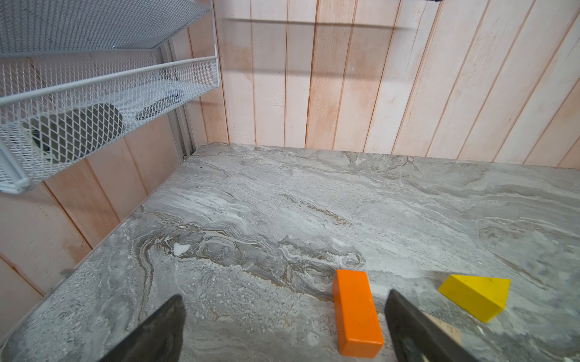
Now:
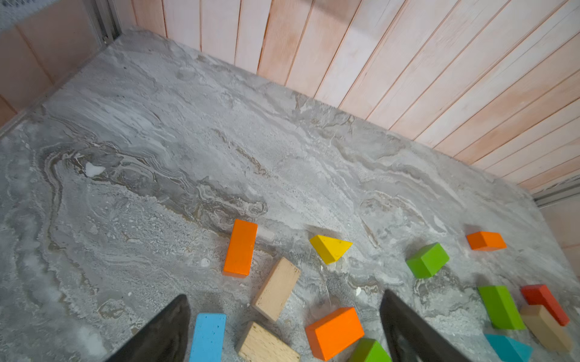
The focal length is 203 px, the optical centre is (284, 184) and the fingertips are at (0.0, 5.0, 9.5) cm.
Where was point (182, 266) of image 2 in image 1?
[285, 347]
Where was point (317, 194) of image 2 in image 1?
[416, 233]
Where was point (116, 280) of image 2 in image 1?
out of view
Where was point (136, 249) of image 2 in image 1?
[227, 330]
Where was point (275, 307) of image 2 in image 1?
out of view
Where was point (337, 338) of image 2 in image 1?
out of view
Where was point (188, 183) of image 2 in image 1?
[270, 245]
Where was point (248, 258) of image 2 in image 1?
[374, 319]
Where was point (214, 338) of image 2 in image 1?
out of view
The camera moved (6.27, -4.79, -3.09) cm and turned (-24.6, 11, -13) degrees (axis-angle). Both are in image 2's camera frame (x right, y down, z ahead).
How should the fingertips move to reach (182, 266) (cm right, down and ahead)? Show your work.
Same point in image 1: (285, 347)
Lens distortion: small
Corrected for the turn = (285, 347) rotated by (24.6, -11, 13) degrees = (227, 231)
Parallax in x = 227 − 182 = 45 px
Pixels from centre = 227 − 284 = -57 px
Depth = (focal length × move right − pixels from centre × move ahead) ÷ parallax = (203 × 6.27 − (-57) × (-3.09)) ÷ 45 = (1272.81 − 176.13) ÷ 45 = 1096.68 ÷ 45 = 24.4 cm
Right of the camera ≈ -12.3 cm
Down from the camera ≈ 9.2 cm
Offset = (right, down, depth) − fingertips = (-12.3, 9.2, 24.4) − (0.0, 5.0, 9.5) = (-12.3, 4.2, 14.9) cm
Between the fingers? no
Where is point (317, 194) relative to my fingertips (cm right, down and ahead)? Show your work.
Same point in image 1: (416, 233)
Lens distortion: small
Corrected for the turn = (416, 233) rotated by (24.6, -11, 13) degrees = (360, 166)
Parallax in x = 360 − 317 = 43 px
Pixels from centre = 360 − 284 = 76 px
Depth = (focal length × move right − pixels from centre × move ahead) ÷ parallax = (203 × 6.27 − 76 × (-3.09)) ÷ 43 = (1272.81 − (-234.84)) ÷ 43 = 1507.65 ÷ 43 = 35.1 cm
Right of the camera ≈ 5.7 cm
Down from the camera ≈ 1.5 cm
Offset = (right, down, depth) − fingertips = (5.7, 1.5, 35.1) − (0.0, 5.0, 9.5) = (5.7, -3.5, 25.6) cm
Between the fingers? no
